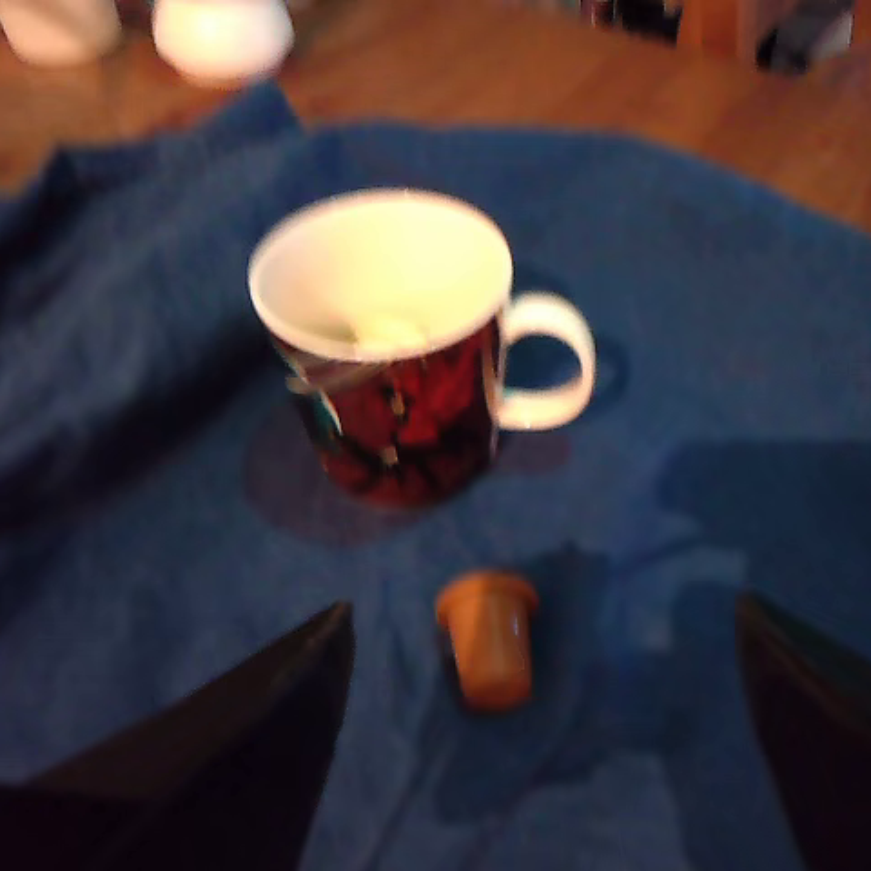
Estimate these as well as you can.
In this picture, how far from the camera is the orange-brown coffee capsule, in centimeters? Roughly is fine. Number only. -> 23
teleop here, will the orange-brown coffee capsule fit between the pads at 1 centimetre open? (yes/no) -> no
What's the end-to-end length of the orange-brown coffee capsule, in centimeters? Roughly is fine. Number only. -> 4
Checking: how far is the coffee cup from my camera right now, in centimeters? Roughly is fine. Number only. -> 23
